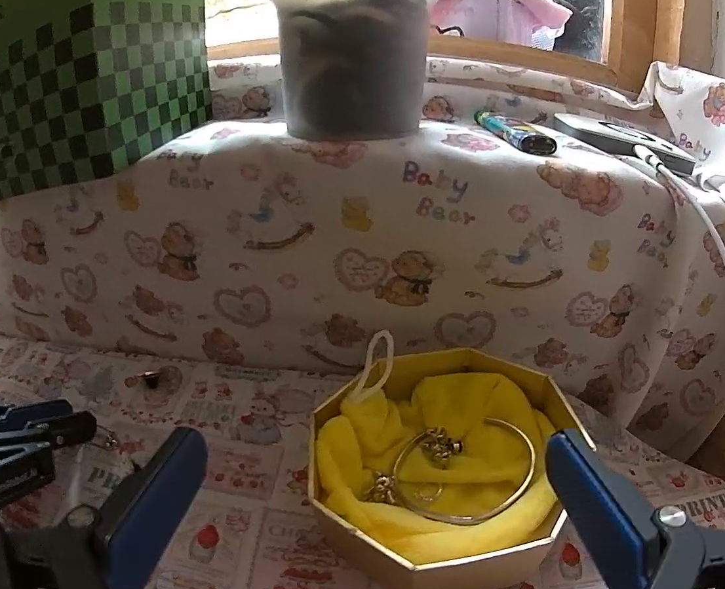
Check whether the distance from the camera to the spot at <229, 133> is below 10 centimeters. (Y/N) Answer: N.
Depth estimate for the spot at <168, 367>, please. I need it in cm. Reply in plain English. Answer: 25.4 centimeters from the camera.
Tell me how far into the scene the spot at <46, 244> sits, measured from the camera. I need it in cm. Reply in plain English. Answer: 21.7 centimeters or so.
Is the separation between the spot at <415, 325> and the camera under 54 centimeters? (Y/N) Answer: Y.
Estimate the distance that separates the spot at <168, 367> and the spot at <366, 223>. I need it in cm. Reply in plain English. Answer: 17.2 centimeters or so.
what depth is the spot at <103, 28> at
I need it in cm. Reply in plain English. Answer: It's roughly 13.0 centimeters from the lens.
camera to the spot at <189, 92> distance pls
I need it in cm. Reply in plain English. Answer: It's about 23.1 centimeters away.
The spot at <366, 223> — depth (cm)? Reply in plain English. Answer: 19.6 centimeters, roughly.
